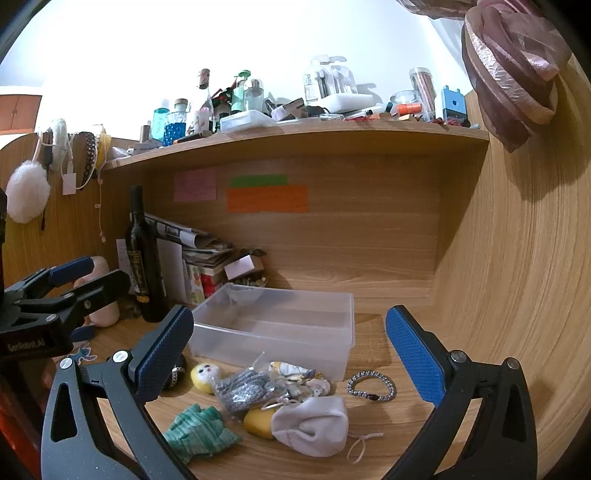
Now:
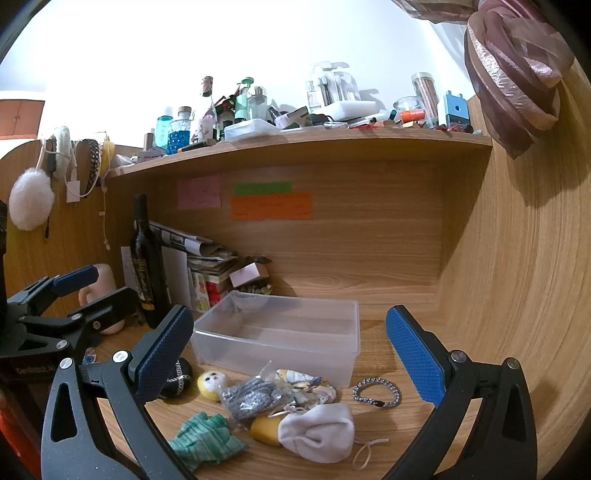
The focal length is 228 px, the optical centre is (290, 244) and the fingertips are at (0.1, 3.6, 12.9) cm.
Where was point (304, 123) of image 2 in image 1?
[300, 115]
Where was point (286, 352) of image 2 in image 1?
[280, 343]
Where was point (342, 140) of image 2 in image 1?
[338, 131]
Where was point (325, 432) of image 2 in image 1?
[319, 425]
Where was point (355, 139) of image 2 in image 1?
[351, 131]
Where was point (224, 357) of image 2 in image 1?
[217, 350]
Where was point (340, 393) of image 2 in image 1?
[334, 386]
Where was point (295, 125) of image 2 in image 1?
[291, 117]
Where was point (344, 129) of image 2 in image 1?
[340, 121]
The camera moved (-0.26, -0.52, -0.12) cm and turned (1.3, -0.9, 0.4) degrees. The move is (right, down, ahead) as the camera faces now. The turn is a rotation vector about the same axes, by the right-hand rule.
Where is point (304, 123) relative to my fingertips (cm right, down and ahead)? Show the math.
Match in image 1: (300, 115)
Lens distortion: too large to triangulate
Depth ≈ 28.3 cm
Right of the camera ≈ 1.9 cm
Down from the camera ≈ -16.6 cm
Offset = (right, down, depth) - fingertips = (1.9, -16.6, 28.3) - (0.1, 3.6, 12.9) = (1.8, -20.2, 15.4) cm
Would closing now pinch that exact spot? no
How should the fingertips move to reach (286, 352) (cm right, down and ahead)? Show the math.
Match in image 1: (280, 343)
Lens distortion: small
With the camera's turn undone = (280, 343) rotated by (-1.3, 0.9, -0.4) degrees = (284, 349)
Shift in y = 349 - 352 = -3 px, too small to triangulate
Depth ≈ 27.9 cm
Right of the camera ≈ -0.5 cm
Down from the camera ≈ 14.3 cm
Offset = (right, down, depth) - fingertips = (-0.5, 14.3, 27.9) - (0.1, 3.6, 12.9) = (-0.6, 10.7, 15.0) cm
Would closing now pinch that exact spot? no
